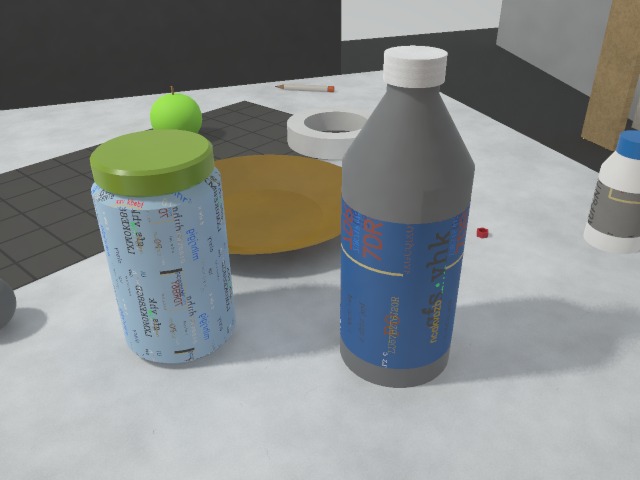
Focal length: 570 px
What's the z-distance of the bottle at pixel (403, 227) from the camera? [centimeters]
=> 28.4
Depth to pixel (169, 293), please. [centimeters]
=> 32.5
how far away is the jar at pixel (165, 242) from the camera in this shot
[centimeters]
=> 30.9
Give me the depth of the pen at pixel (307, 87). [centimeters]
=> 87.1
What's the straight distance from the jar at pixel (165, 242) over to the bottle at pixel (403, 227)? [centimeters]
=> 12.7
